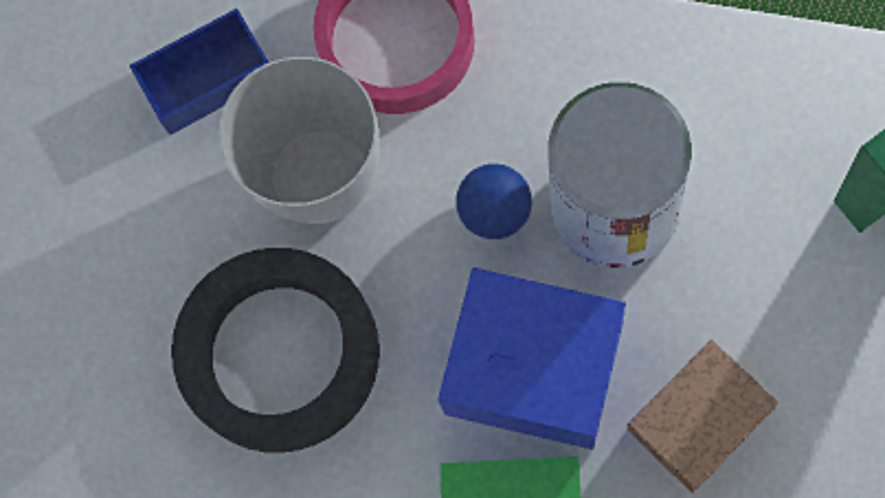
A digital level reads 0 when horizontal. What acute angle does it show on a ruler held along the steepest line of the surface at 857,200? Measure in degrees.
90

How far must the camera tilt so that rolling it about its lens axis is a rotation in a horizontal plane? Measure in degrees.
15

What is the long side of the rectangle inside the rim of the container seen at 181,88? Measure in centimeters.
7

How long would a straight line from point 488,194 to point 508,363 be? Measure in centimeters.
10

